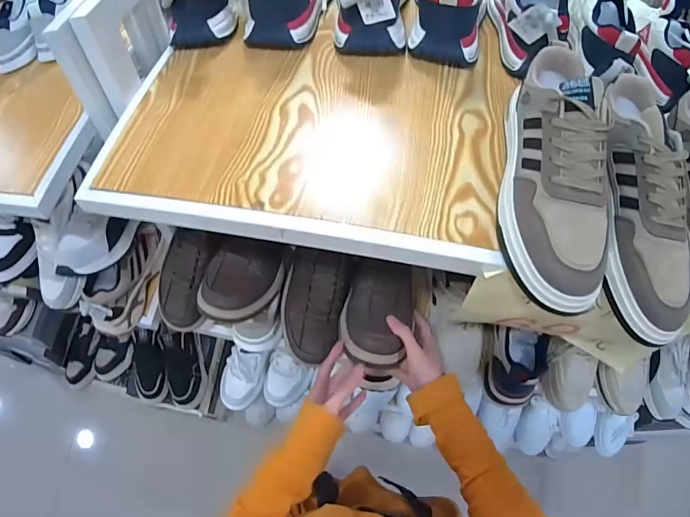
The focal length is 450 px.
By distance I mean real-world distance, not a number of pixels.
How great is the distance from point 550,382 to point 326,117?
1.766 feet

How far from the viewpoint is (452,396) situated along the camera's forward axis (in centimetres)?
51.1

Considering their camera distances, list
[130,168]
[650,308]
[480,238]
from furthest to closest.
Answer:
[130,168] → [480,238] → [650,308]

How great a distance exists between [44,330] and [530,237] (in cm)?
112.9

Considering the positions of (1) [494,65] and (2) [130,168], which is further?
(1) [494,65]

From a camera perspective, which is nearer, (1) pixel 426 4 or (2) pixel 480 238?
(2) pixel 480 238

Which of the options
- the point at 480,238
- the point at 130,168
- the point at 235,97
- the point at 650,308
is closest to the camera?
the point at 650,308

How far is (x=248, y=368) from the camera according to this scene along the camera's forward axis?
98.2cm

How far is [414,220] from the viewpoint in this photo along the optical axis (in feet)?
1.391

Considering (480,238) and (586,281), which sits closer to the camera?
(586,281)

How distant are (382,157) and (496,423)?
777mm

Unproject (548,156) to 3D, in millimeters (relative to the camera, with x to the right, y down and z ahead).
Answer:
(182, -89, 362)

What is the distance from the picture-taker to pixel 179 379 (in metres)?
1.029

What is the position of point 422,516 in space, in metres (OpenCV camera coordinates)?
(0.114, 0.341, 0.524)

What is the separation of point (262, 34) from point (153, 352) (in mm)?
813

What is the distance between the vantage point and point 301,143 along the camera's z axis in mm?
468

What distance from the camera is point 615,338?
1.677ft

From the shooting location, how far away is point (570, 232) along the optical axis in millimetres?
339

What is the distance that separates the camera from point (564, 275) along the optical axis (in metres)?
0.338

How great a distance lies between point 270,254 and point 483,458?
0.407 meters

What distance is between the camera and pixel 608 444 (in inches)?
35.80

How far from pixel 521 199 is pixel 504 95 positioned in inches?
7.53

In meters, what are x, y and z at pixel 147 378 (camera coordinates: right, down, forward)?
(-0.490, 0.304, 1.024)
